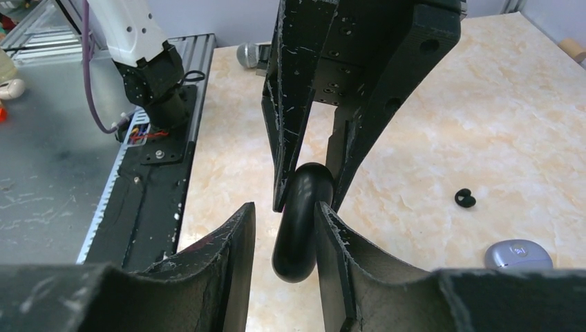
Input: Estimate how far the point at x=30, y=136 lies from the point at x=325, y=224 in the physical scene.
Output: 26.4 inches
Input: Assess if the point at x=325, y=224 is at a larger distance from the camera than the point at x=30, y=136. Yes or no?
Output: no
Input: Check whether the distance from the camera to the point at x=340, y=153 is below 10 inches. Yes or no?
Output: yes
